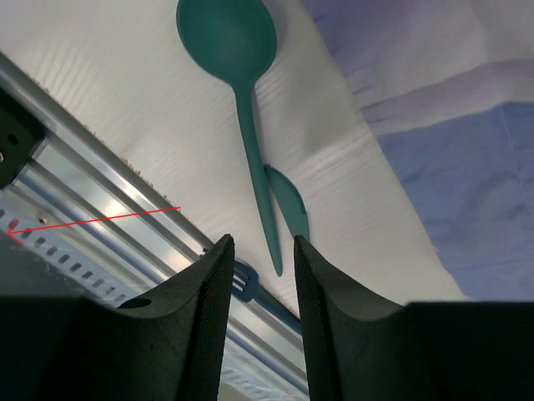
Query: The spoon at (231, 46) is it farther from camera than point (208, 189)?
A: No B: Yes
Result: A: No
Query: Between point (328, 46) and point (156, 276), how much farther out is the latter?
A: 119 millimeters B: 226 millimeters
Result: A: 119 millimeters
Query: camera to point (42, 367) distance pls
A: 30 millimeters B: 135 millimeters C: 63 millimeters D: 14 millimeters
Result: A: 30 millimeters
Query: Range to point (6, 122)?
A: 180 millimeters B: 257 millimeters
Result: A: 180 millimeters
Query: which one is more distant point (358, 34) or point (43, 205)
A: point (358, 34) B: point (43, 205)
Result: B: point (43, 205)
